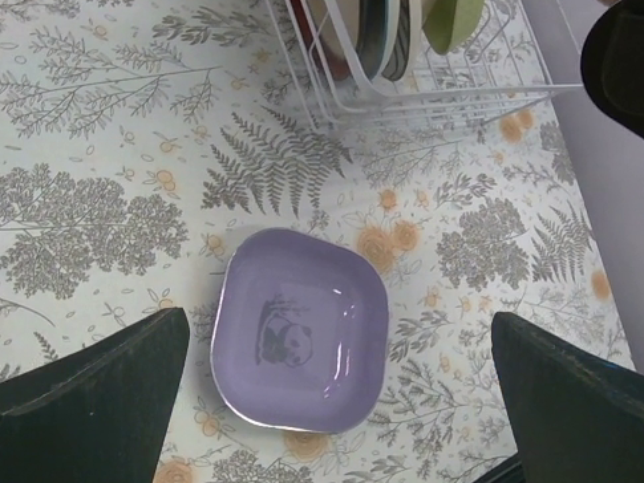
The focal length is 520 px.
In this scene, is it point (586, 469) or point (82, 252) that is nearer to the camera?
point (586, 469)

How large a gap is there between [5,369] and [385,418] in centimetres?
28.7

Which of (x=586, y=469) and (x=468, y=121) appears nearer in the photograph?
(x=586, y=469)

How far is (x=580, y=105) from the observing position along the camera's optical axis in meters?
0.708

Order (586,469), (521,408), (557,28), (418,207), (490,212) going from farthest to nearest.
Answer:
(557,28) > (490,212) > (418,207) > (521,408) > (586,469)

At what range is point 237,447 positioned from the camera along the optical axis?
0.372m

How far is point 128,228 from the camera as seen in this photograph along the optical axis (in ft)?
1.217

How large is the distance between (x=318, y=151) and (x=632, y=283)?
493 millimetres

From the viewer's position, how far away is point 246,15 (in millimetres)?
469

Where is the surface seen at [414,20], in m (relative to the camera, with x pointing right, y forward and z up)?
(0.067, 0.373, 0.158)

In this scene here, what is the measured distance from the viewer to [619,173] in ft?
2.223

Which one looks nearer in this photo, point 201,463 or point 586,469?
point 586,469

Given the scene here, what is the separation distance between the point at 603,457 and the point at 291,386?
1.102 feet

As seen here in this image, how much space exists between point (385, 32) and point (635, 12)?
19.5 centimetres

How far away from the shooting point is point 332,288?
1.445 ft

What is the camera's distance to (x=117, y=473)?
0.105 m

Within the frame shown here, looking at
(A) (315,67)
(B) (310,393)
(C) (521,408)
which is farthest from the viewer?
(A) (315,67)

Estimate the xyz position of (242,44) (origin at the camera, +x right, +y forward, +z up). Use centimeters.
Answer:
(-6.9, 45.9, 17.0)

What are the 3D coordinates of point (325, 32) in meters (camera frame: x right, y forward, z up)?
(0.004, 0.439, 0.174)

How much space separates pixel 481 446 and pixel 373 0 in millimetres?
405

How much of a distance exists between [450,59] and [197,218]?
1.226 ft

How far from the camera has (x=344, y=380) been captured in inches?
16.46

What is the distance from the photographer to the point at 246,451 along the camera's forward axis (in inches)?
14.76
